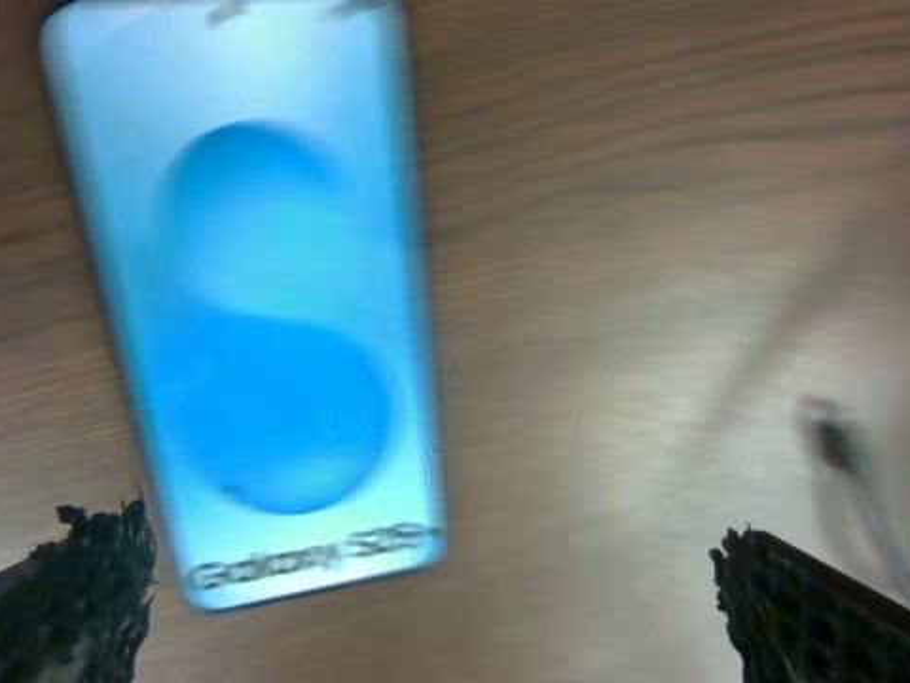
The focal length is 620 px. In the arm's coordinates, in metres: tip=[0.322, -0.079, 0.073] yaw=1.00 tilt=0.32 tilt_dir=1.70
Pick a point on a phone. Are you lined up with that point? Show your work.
Phone: pixel (234, 105)
Going straight down, the gripper lands at: (372, 389)
Gap right in the image ≈ -0.032 m
Gap up in the image ≈ 0.074 m
Image right, in the arm's axes = (cos(yaw), sin(yaw)) = (cos(1.00), sin(1.00)) = (0.540, 0.841)
Image up, in the arm's axes = (-sin(yaw), cos(yaw)) = (-0.841, 0.540)
Move = gap right × image right + gap up × image up = -0.032 × (0.540, 0.841) + 0.074 × (-0.841, 0.540) = (-0.080, 0.013) m
Goal = tip + move = (0.322, -0.079) + (-0.080, 0.013) = (0.242, -0.066) m
Length of the move = √((-0.080)² + 0.013²) = 0.081 m
Lined up (within 0.02 m)? 0.081 ≥ 0.02, so no
